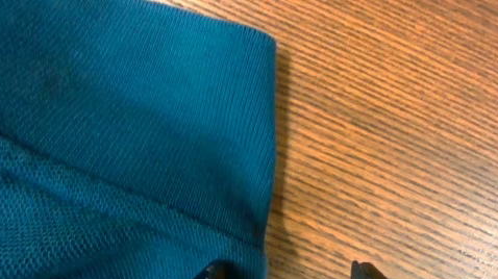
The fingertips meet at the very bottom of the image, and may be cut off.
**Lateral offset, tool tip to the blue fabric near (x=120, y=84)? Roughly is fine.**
6 centimeters left.

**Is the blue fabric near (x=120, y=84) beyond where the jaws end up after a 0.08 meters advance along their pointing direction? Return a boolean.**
False

